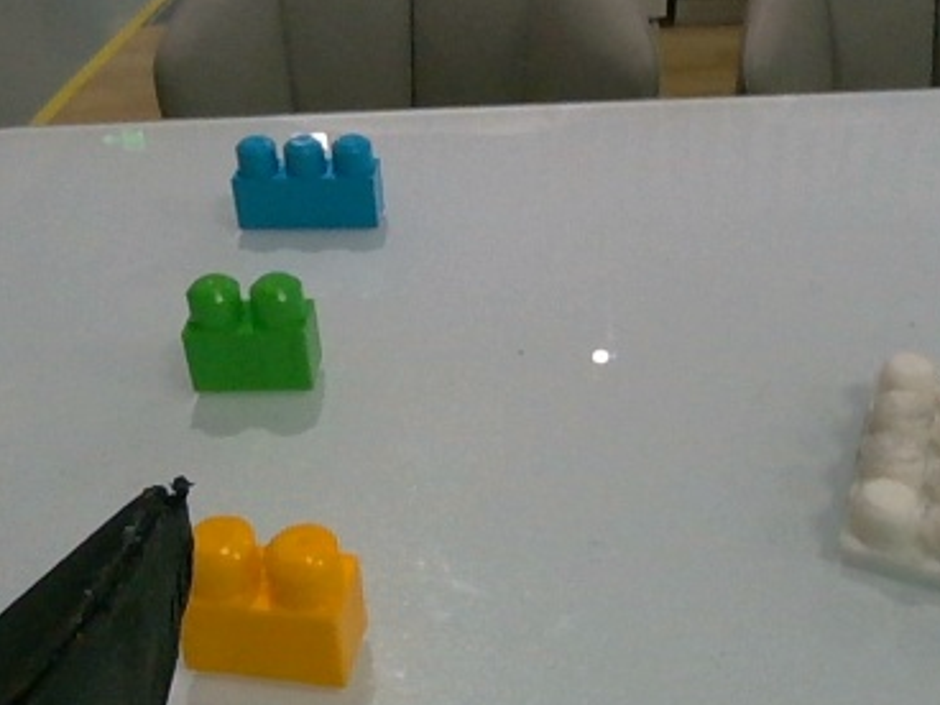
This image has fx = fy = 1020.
does the tool need to go right to center on the yellow block located at x=274, y=598
nope
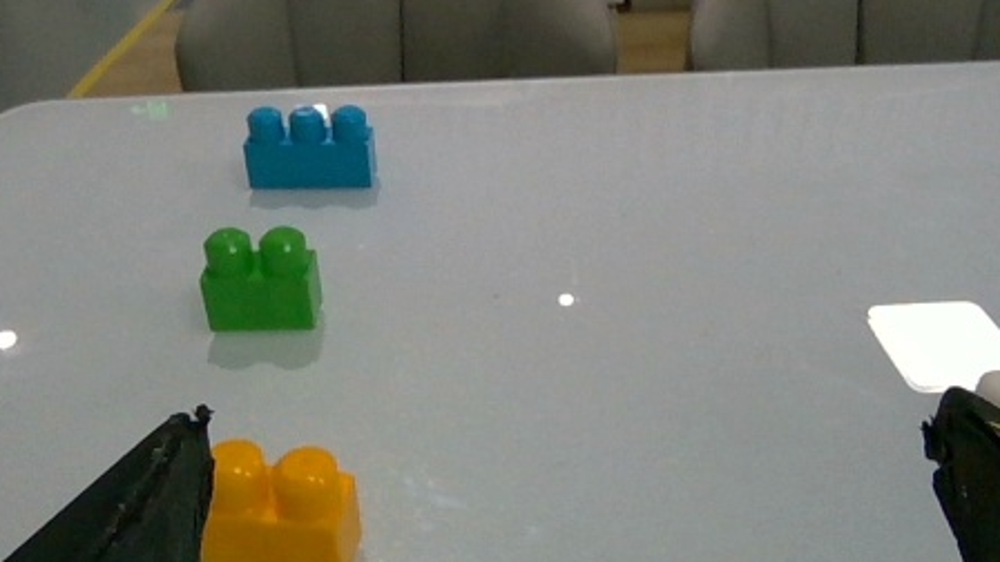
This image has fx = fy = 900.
does the tool need to go right to center on the yellow block
nope
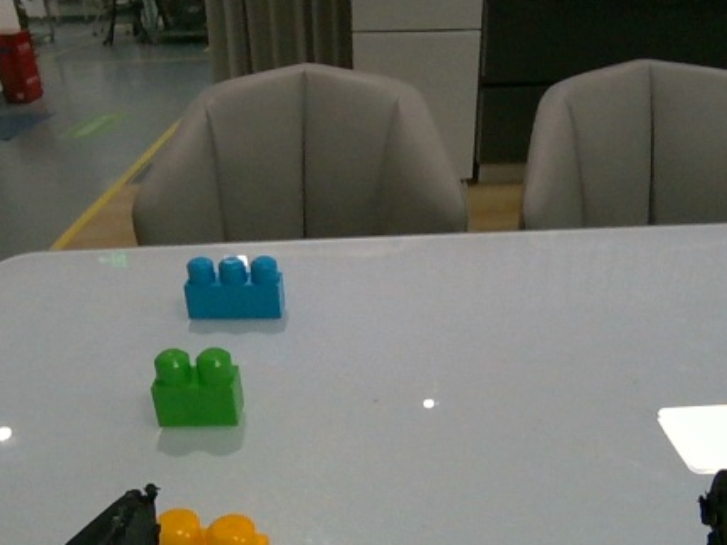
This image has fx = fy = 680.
does the tool need to go right to center on the green brick located at x=197, y=390
nope
